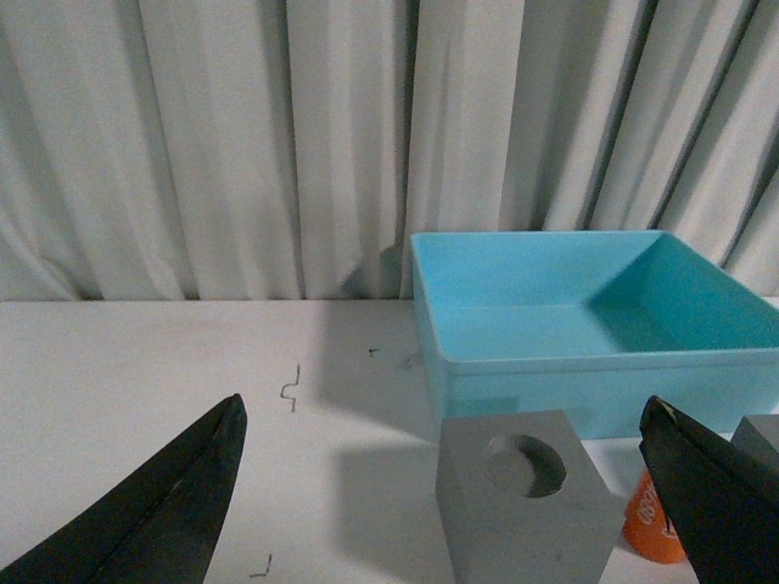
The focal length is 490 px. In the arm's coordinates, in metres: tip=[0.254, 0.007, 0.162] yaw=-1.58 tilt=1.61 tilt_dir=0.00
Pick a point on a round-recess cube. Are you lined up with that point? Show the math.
Round-recess cube: at (523, 504)
Where the gripper would land if lowered vertically: below the image
Error right in the image ≈ 0.077 m
Error up in the image ≈ 0.116 m
Image right, in the arm's axes = (cos(yaw), sin(yaw)) = (cos(-1.58), sin(-1.58)) = (-0.009, -1.000)
Image up, in the arm's axes = (-sin(yaw), cos(yaw)) = (1.000, -0.009)
Move = error right × image right + error up × image up = 0.077 × (-0.009, -1.000) + 0.116 × (1.000, -0.009) = (0.115, -0.078) m
New position = tip + move = (0.254, 0.007) + (0.115, -0.078) = (0.369, -0.071) m
Distance to move = √(0.115² + (-0.078)²) = 0.139 m
Lined up (within 0.02 m)? 0.139 ≥ 0.02, so no
